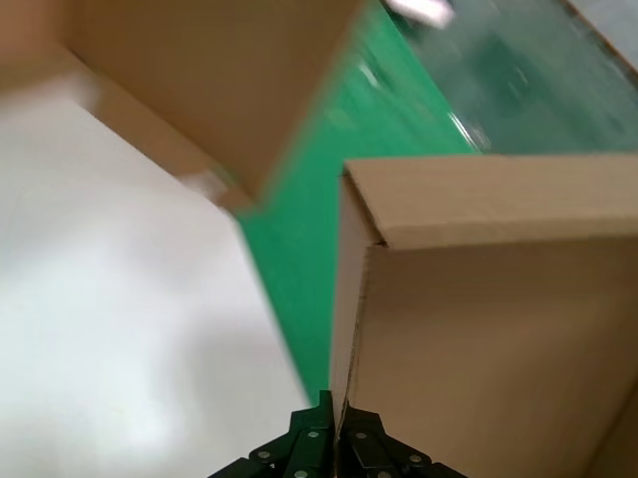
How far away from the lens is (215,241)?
40.0cm

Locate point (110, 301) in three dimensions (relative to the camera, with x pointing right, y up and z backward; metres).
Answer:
(-0.156, -0.047, -0.317)

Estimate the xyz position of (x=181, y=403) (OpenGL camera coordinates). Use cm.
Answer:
(-9.8, -11.8, -30.3)

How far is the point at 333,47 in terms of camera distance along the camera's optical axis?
33.6 centimetres

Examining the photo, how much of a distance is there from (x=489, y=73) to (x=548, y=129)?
60.3 cm

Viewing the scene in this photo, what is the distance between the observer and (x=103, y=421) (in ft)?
0.89

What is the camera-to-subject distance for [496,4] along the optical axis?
434.3 centimetres

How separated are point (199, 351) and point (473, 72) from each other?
3327mm

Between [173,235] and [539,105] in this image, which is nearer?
[173,235]

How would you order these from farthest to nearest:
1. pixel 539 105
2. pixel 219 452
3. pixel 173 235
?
pixel 539 105, pixel 173 235, pixel 219 452

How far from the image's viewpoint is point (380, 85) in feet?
2.57

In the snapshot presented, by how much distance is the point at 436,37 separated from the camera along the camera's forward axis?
3169 mm

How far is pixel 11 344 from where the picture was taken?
0.876 ft

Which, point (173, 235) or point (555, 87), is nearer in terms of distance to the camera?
point (173, 235)

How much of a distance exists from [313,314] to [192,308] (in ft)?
0.39

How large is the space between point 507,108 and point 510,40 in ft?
4.49

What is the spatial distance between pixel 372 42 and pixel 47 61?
2.086 feet

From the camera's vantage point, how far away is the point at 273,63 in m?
0.36

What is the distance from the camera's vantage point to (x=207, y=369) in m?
0.33

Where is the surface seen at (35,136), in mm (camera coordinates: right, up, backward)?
(-241, 88, -360)

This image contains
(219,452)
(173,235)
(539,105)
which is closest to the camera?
(219,452)

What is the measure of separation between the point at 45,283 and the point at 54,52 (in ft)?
0.85

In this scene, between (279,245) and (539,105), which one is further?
(539,105)
